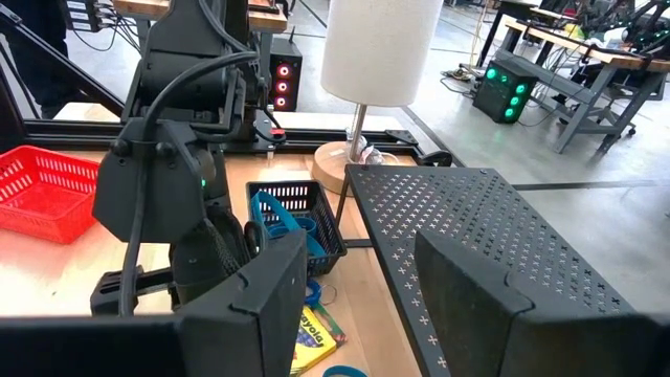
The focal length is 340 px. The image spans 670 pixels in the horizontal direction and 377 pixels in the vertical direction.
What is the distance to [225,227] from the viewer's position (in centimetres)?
25.9

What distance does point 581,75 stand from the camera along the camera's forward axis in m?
3.06

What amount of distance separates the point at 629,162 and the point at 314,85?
297.3 cm

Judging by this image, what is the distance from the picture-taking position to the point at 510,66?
327.6 centimetres

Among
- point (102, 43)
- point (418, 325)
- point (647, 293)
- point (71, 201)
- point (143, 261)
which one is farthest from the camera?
point (102, 43)

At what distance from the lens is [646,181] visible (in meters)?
2.82

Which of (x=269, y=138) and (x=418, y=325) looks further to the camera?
(x=269, y=138)

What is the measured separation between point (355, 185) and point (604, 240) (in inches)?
94.06

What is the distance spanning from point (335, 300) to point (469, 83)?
4.37m

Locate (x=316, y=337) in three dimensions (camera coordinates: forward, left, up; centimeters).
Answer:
(36.5, 1.8, -16.3)

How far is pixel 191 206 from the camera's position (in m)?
0.21

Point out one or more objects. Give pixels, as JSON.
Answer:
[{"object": "small black basket", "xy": [298, 221]}]

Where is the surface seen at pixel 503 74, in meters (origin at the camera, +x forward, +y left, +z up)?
(3.289, -1.649, 1.086)

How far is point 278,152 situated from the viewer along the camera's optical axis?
672 mm

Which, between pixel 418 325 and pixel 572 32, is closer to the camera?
pixel 418 325

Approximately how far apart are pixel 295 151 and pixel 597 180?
9.752 ft

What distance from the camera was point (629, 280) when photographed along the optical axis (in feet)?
5.96

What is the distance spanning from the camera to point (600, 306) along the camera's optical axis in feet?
0.96
